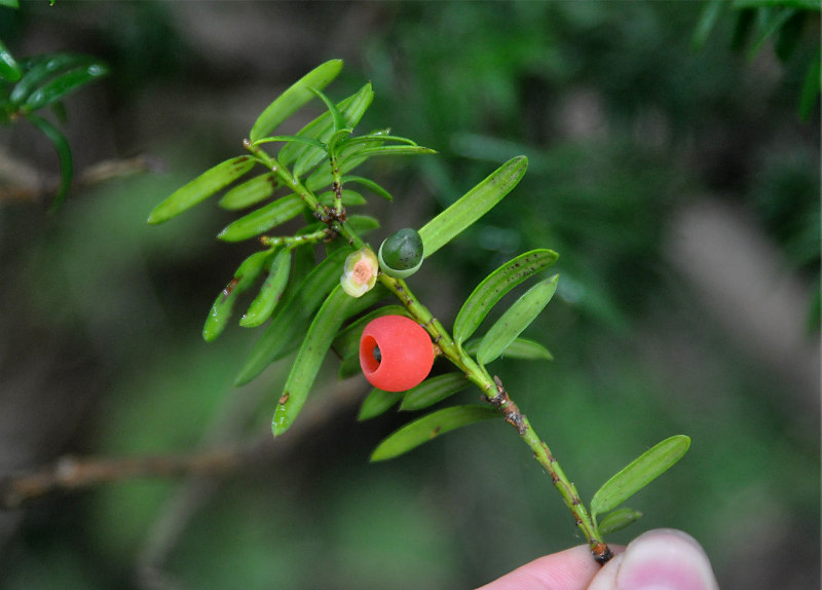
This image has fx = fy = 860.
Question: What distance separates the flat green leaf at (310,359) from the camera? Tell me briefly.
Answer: Somewhere near 5.0 inches.

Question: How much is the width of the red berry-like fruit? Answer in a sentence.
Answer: I'd say 0.4 inches.

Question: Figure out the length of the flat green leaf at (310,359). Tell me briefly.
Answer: Maybe 0.9 inches.

